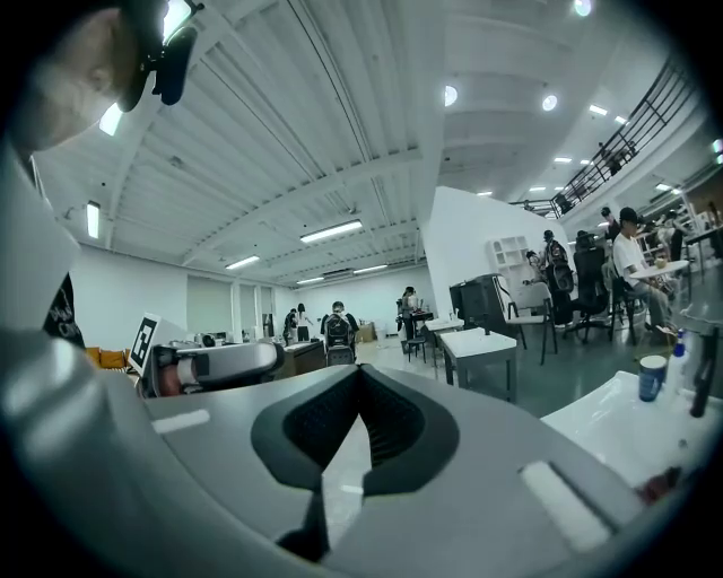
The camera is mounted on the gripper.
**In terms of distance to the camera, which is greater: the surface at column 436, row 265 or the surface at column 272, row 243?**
The surface at column 272, row 243

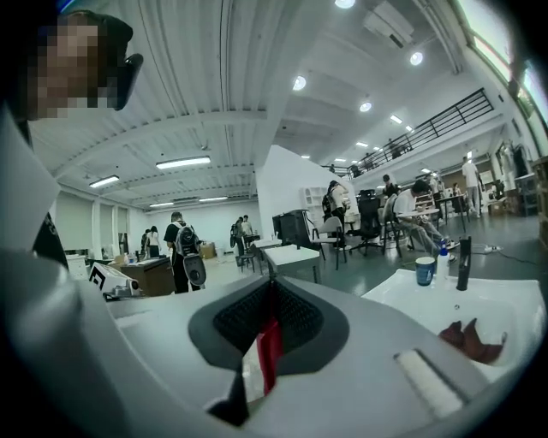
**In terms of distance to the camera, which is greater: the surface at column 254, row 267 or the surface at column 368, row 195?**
The surface at column 254, row 267

